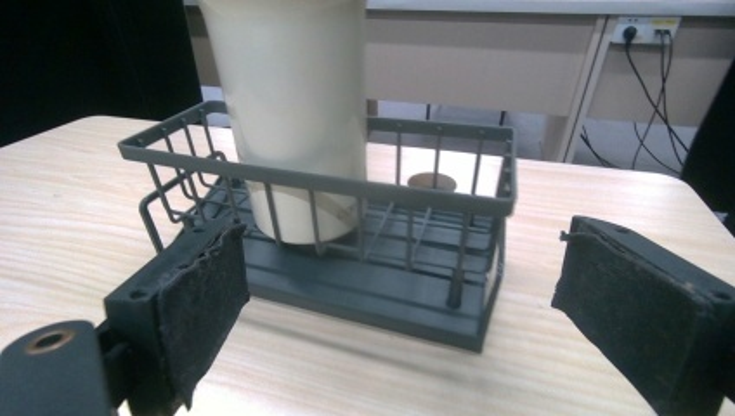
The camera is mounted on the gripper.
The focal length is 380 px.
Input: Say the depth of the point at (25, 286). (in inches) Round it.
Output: roughly 11 in
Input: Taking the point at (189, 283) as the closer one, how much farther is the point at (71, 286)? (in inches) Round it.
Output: roughly 8 in
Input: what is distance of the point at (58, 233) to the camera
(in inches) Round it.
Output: roughly 13 in
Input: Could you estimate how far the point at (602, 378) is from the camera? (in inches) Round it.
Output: roughly 8 in
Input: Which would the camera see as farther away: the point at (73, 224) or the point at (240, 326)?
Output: the point at (73, 224)
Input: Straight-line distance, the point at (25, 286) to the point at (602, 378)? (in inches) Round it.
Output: roughly 15 in
